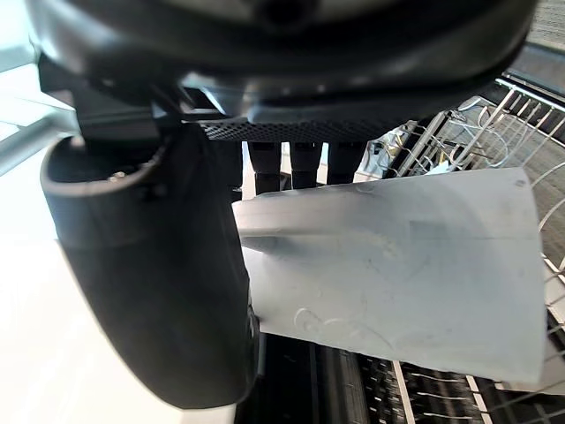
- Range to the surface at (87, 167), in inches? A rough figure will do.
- ~2 inches.
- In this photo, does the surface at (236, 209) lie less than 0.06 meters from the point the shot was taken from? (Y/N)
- N.
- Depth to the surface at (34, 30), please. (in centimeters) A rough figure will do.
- ~4 centimeters.
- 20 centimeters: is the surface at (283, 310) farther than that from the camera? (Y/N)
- N.
